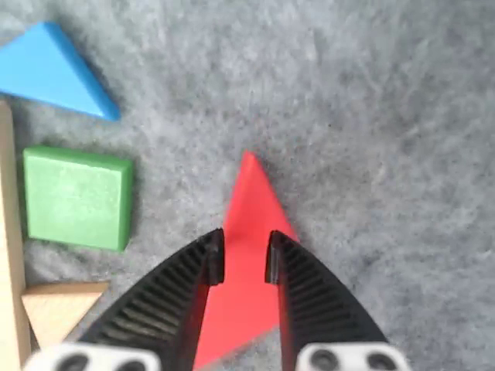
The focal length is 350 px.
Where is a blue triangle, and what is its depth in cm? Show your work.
Location: (43, 69)
Edge pixels: (54, 104), (70, 42)
Size in pixels = sqrt((70 - 54)^2 + (104 - 42)^2) = 64 px
Actual size ≈ 2.0 cm
Depth = focal length * actual size / size in pixels = 350 * 2.0 / 64 = 10.9 cm
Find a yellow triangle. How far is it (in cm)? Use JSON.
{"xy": [56, 307], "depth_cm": 14.4}
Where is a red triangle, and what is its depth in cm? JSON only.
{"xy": [241, 312], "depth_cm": 14.8}
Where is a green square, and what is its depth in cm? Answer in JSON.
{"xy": [78, 191], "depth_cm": 12.5}
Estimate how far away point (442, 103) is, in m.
0.12
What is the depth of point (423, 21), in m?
0.11
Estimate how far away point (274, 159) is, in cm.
12.8
